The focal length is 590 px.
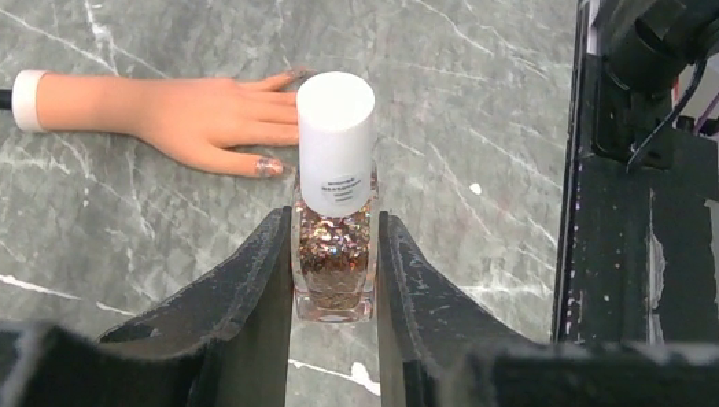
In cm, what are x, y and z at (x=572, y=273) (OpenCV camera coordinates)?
(16.5, 5.3, 46.1)

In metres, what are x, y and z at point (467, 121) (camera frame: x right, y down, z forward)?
(0.095, -0.073, 0.519)

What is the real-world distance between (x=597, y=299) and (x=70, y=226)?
398 millimetres

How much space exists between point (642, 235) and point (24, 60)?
0.542 m

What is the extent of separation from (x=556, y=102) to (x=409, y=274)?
1.574 feet

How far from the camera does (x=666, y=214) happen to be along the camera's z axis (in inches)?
19.19

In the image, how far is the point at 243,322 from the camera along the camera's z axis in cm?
8.4

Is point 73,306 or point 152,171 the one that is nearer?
point 73,306

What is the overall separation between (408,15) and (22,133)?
35.8cm

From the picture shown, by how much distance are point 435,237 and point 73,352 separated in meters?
0.430

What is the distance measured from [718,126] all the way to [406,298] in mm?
553

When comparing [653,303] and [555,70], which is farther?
[555,70]

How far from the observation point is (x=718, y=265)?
473 mm

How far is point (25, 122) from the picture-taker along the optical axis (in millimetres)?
446

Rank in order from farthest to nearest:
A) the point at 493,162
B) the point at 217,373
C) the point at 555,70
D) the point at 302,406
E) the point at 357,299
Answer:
the point at 555,70, the point at 493,162, the point at 302,406, the point at 357,299, the point at 217,373

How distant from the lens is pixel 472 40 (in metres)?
0.564

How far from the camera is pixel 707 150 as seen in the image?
0.523 m

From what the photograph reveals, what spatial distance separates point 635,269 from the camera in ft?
1.524

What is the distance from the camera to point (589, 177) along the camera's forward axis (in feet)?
1.639

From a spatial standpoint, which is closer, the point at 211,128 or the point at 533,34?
the point at 211,128

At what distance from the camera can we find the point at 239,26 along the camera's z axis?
545 millimetres

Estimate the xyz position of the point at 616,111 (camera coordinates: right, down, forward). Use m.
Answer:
(0.230, -0.082, 0.521)

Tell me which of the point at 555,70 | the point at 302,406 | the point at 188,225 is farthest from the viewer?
the point at 555,70
